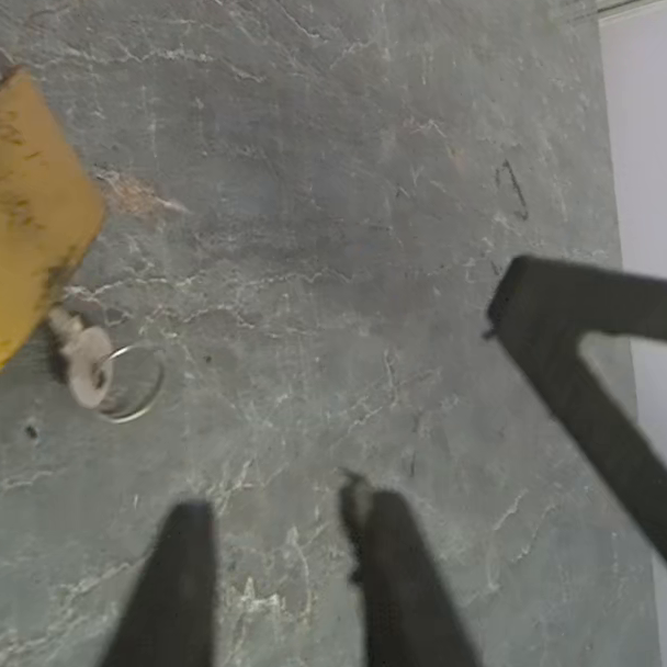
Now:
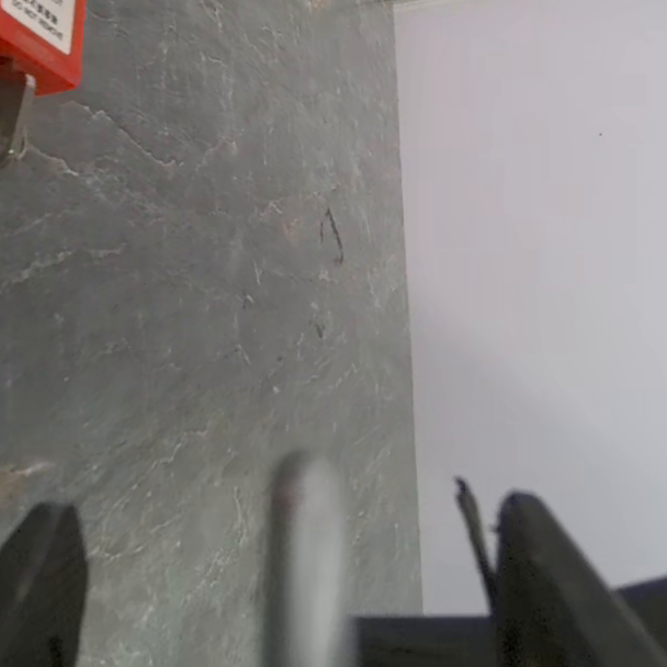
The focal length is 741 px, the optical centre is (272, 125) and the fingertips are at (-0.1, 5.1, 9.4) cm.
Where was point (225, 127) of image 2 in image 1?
[376, 33]
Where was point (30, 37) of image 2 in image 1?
out of view
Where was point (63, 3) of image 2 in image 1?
out of view
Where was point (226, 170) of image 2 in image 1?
[377, 69]
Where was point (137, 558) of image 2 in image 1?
[272, 342]
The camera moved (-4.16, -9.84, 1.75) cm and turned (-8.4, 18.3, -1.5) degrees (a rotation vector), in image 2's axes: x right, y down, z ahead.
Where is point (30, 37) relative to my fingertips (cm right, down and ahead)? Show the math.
In image 1: out of view, so can't triangulate
Depth by eye ≈ 18.8 cm
Right of the camera = (x − centre x) × depth ÷ focal length = (30 − 272) × 18.8 ÷ 741 = -6.1 cm
Down from the camera = (y − centre y) × depth ÷ focal length = (37 − 125) × 18.8 ÷ 741 = -2.2 cm
From the fingertips = (right, down, depth) − fingertips = (-6.1, -2.2, 18.8) − (-0.1, 5.1, 9.4) = (-6.0, -7.3, 9.4) cm
Would closing now pinch that exact spot? no
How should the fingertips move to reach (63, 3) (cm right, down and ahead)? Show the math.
In image 1: out of view, so can't triangulate
Depth by eye ≈ 20.3 cm
Right of the camera ≈ -5.7 cm
Down from the camera ≈ -3.1 cm
From the fingertips = (right, down, depth) − fingertips = (-5.7, -3.1, 20.3) − (-0.1, 5.1, 9.4) = (-5.6, -8.2, 10.9) cm
Would closing now pinch that exact spot? no
